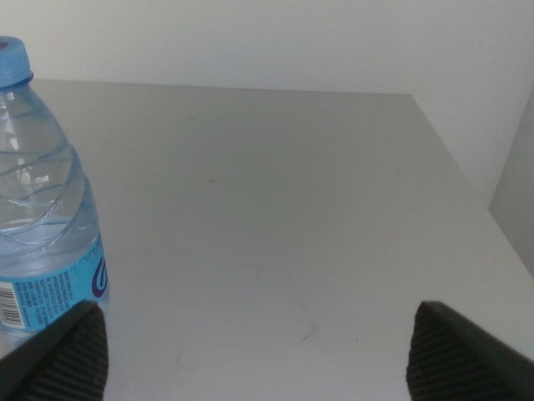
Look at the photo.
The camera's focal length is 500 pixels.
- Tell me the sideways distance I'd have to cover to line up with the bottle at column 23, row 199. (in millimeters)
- 101 mm left.
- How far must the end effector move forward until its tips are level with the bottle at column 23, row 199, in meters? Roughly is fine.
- 0.11 m.
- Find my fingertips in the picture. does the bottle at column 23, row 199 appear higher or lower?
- Higher.
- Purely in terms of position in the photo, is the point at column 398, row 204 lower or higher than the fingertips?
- Higher.
